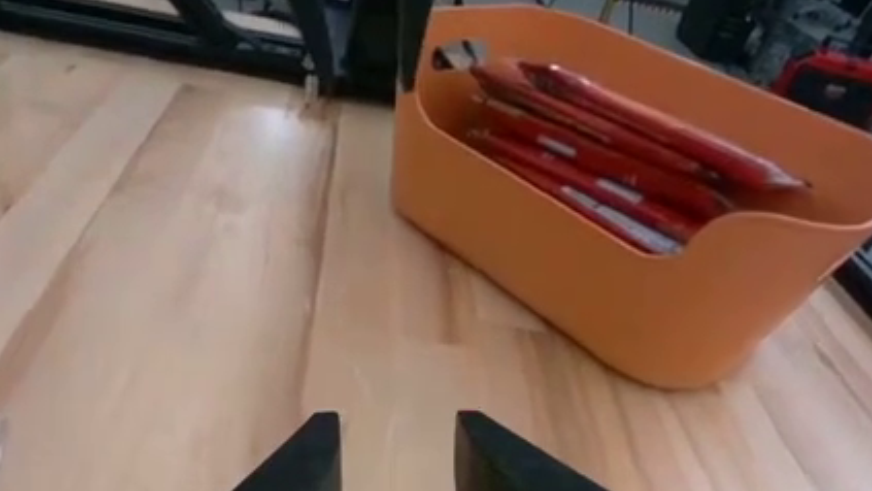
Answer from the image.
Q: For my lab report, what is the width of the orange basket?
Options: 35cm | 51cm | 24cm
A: 24cm
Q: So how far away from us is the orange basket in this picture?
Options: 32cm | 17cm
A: 32cm
